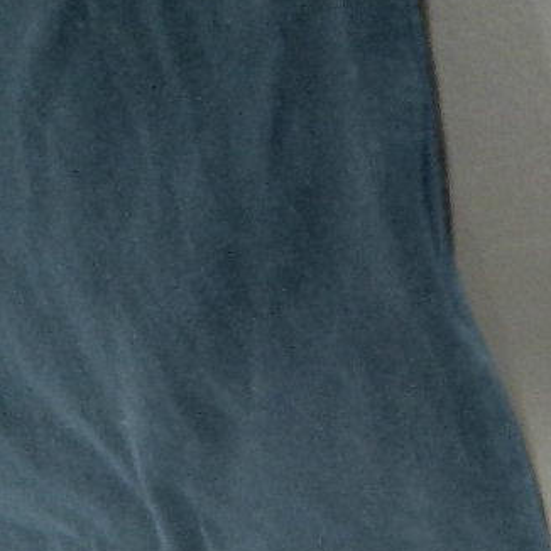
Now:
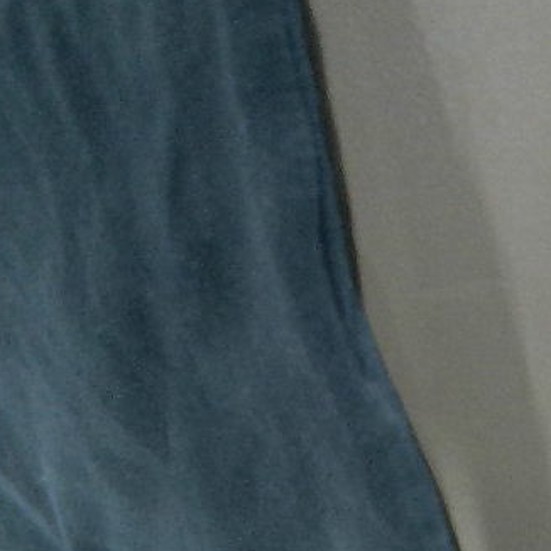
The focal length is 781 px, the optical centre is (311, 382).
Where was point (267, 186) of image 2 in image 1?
[367, 135]
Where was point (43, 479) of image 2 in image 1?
[123, 423]
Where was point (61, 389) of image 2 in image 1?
[148, 335]
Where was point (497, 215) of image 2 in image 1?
out of view
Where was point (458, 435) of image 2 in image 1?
[542, 382]
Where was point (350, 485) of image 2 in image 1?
[431, 430]
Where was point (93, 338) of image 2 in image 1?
[183, 285]
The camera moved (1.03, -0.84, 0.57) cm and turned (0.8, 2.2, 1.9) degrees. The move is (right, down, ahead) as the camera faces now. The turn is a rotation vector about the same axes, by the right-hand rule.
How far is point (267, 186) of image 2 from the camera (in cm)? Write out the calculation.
Match in image 1: (367, 135)
Lens distortion: small
Corrected for the turn = (367, 135) rotated by (-0.8, -2.2, -1.9) degrees = (329, 146)
Shift in x = 329 − 267 = 62 px
Pixels from centre = 329 − 311 = 18 px
Depth = (focal length × move right − pixels from centre × move ahead) / shift = (781 × 1.03 − 18 × 0.57) / 62 = (804.43 − 10.26) / 62 = 794.17 / 62 = 12.8 cm
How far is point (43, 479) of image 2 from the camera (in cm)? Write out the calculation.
Match in image 1: (123, 423)
Lens distortion: small
Corrected for the turn = (123, 423) rotated by (-0.8, -2.2, -1.9) degrees = (92, 441)
Shift in x = 92 − 43 = 49 px
Pixels from centre = 92 − 311 = -219 px
Depth = (focal length × move right − pixels from centre × move ahead) / shift = (781 × 1.03 − (-219) × 0.57) / 49 = (804.43 − (-124.83)) / 49 = 929.26 / 49 = 19.0 cm
